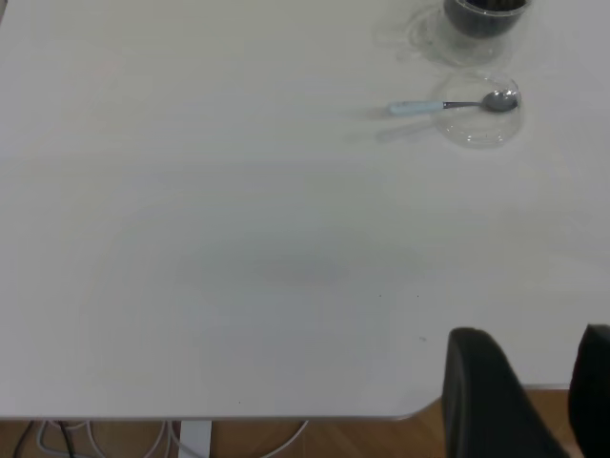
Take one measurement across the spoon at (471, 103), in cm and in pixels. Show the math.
Actual size ≈ 12.5 cm
Opposite edges: (388, 109), (517, 100)
Size in the image = √((517 - 388)² + (109 - 100)²) = 129 px
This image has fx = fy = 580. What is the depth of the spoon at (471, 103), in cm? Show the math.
Depth = focal length × actual size / size in the image = 580 × 12.5 / 129 = 56.2 cm
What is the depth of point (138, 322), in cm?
47.2
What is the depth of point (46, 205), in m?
0.514
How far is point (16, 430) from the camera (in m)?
1.106
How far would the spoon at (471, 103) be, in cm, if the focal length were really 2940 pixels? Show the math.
Depth = focal length × actual size / size in the image = 2940 × 12.5 / 129 = 284.9 cm
